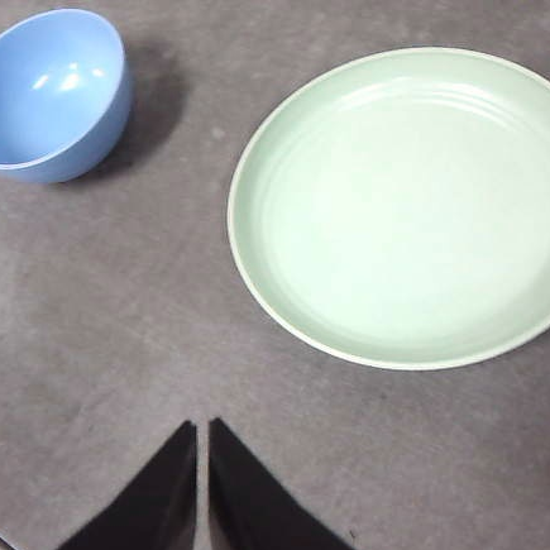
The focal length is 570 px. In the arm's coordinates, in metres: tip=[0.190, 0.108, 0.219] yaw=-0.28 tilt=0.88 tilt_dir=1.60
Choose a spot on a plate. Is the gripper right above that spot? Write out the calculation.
Plate: pixel (414, 204)
Spot straight below the gripper: (331, 522)
Error right in the image ~ 0.064 m
Error up in the image ~ 0.171 m
Image right, in the arm's axes = (cos(yaw), sin(yaw)) = (cos(-0.28), sin(-0.28)) = (0.961, -0.276)
Image up, in the arm's axes = (-sin(yaw), cos(yaw)) = (0.276, 0.961)
Move = error right * image right + error up * image up = 0.064 * (0.961, -0.276) + 0.171 * (0.276, 0.961) = (0.109, 0.147) m
Goal = tip + move = (0.190, 0.108) + (0.109, 0.147) = (0.299, 0.255) m
Distance to move = sqrt(0.109**2 + 0.147**2) = 0.183 m
Lined up (within 0.02 m)? 0.183 >= 0.02, so no
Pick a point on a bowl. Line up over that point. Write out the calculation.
Bowl: pixel (43, 92)
Spot straight below the gripper: (331, 522)
Error right in the image ~ -0.188 m
Error up in the image ~ 0.315 m
Image right, in the arm's axes = (cos(yaw), sin(yaw)) = (cos(-0.28), sin(-0.28)) = (0.961, -0.276)
Image up, in the arm's axes = (-sin(yaw), cos(yaw)) = (0.276, 0.961)
Move = error right * image right + error up * image up = -0.188 * (0.961, -0.276) + 0.315 * (0.276, 0.961) = (-0.094, 0.355) m
Goal = tip + move = (0.190, 0.108) + (-0.094, 0.355) = (0.096, 0.463) m
Distance to move = sqrt((-0.094)**2 + 0.355**2) = 0.367 m
Already lined up (within 0.02 m)? 0.367 >= 0.02, so no
